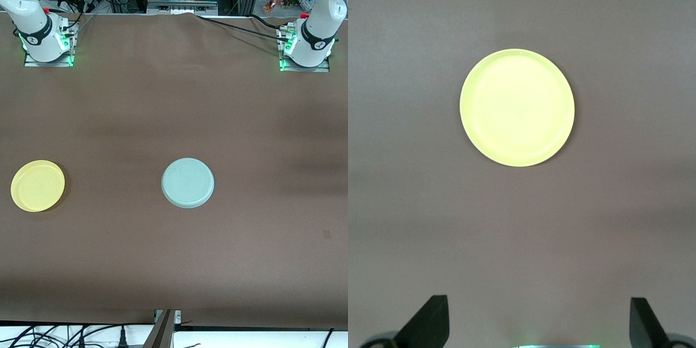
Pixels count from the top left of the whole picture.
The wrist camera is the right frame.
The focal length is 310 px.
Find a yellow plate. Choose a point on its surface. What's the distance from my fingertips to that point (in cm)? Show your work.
Where the fingertips would meet: at (542, 305), depth ≈ 16.4 cm
Yellow plate: at (518, 108), depth ≈ 50.9 cm
Ahead = object depth - fingertip depth = 50.9 - 16.4 = 34.5 cm
Right of the fingertips ≈ -6.3 cm
Down from the fingertips ≈ -19.9 cm
Distance = √(ahead² + right² + down²) = √(34.5² + (-6.3)² + (-19.9)²) = 40.3 cm
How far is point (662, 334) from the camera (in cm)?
11.6
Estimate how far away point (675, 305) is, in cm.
63.9
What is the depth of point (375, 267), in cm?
60.7
